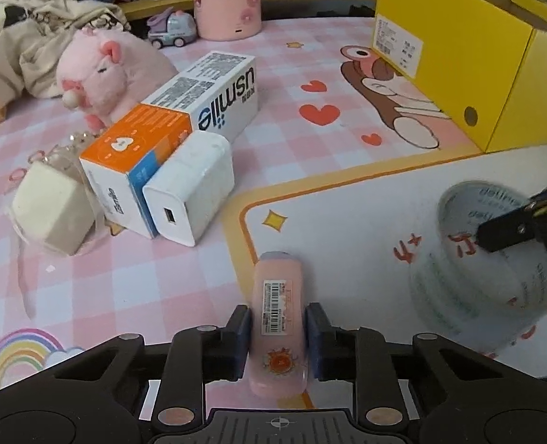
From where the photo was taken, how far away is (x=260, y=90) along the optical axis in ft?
1.037

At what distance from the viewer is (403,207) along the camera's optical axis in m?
0.222

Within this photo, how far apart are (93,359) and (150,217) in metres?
0.124

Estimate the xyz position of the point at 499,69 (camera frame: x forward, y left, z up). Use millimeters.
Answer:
(215, -172, 118)

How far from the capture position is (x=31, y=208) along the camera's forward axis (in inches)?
7.17

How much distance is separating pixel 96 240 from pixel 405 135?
24.3cm

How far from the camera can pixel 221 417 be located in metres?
0.060

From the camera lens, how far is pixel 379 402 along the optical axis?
6.4 cm

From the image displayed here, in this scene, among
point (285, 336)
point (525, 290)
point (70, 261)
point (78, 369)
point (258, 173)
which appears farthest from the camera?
point (258, 173)

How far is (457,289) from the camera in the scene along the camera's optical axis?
0.455 ft

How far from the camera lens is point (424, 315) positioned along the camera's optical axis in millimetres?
166

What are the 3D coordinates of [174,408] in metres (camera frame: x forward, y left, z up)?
(0.063, 0.020, -0.037)

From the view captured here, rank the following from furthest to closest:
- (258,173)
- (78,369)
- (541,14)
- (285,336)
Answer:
(541,14) → (258,173) → (285,336) → (78,369)

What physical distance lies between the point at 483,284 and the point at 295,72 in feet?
0.874

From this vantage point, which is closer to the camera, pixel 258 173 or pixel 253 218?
pixel 253 218

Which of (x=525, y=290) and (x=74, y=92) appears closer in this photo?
(x=525, y=290)

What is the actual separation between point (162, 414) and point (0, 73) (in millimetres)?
395

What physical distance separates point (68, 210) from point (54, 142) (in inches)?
5.52

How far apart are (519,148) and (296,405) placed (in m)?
0.295

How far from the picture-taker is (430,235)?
0.160 meters

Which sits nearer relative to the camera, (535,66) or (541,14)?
(535,66)

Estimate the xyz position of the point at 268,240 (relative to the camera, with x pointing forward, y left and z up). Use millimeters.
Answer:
(205, 3, -11)

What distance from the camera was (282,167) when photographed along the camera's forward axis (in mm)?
246
